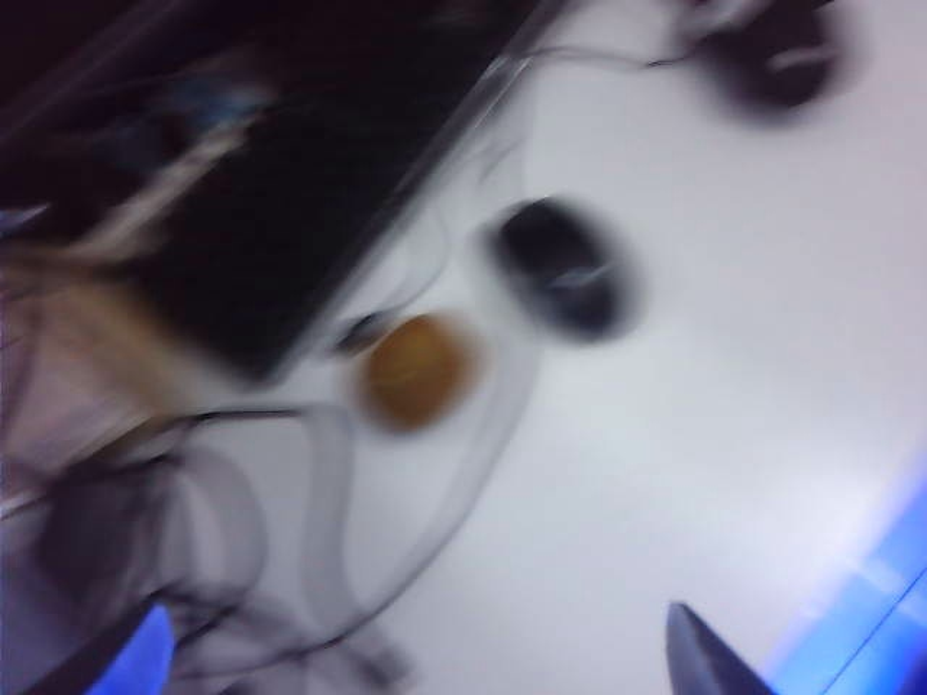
Along where the gripper points, the separation between its tips and the mouse @ (x=558, y=264) is 29.0 centimeters.
The lateral offset of the mouse @ (x=558, y=264) from the gripper fingertips is 5.4 centimeters to the right.
